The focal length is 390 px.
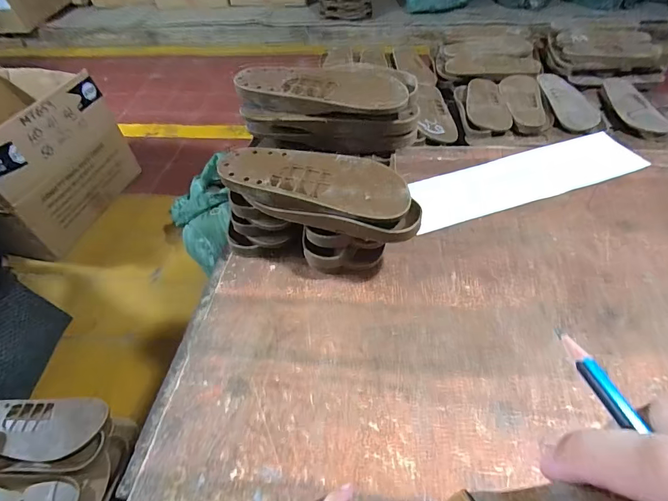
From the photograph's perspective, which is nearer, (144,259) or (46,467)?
(46,467)

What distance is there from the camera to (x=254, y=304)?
1.553 ft

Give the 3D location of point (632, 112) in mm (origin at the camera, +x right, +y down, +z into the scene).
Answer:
(730, -338, 929)

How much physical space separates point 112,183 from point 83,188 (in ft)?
0.432

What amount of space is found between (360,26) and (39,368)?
2.287 m

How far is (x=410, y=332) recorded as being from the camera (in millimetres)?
428

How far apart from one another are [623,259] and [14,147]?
4.735 feet

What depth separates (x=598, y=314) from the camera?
42.7 centimetres

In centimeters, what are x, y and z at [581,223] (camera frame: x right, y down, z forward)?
(33.7, -3.7, 51.8)

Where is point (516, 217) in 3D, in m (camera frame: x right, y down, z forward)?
(0.253, -0.045, 0.531)

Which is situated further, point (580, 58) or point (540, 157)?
point (580, 58)

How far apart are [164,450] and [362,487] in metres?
0.190

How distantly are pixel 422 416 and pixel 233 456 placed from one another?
18.2cm

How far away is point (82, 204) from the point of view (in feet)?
4.364

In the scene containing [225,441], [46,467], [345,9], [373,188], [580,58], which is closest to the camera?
[225,441]

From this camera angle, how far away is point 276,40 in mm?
2503

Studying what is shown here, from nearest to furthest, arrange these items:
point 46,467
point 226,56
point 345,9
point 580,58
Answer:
point 46,467
point 580,58
point 345,9
point 226,56

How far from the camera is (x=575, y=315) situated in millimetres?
427

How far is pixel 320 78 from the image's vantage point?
0.513 metres

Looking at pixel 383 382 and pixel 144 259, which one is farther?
pixel 144 259

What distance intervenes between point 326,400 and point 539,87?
96.1 cm

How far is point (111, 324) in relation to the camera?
1.123m

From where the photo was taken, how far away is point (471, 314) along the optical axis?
1.434ft
